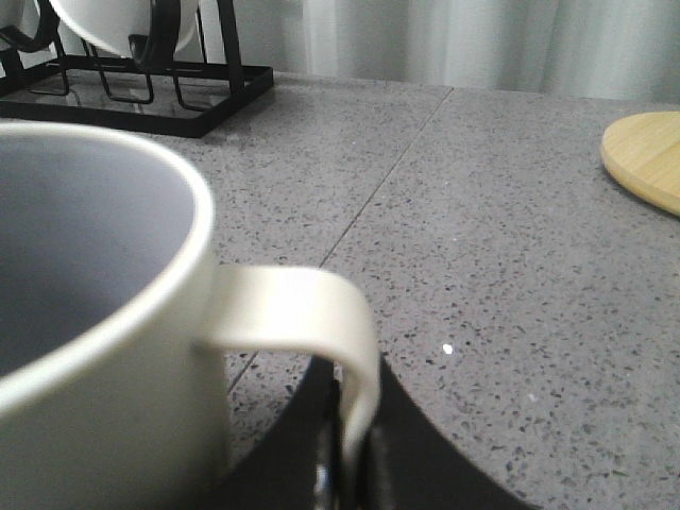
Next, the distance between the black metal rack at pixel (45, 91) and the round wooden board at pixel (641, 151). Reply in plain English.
The distance separating the black metal rack at pixel (45, 91) and the round wooden board at pixel (641, 151) is roughly 464 mm.
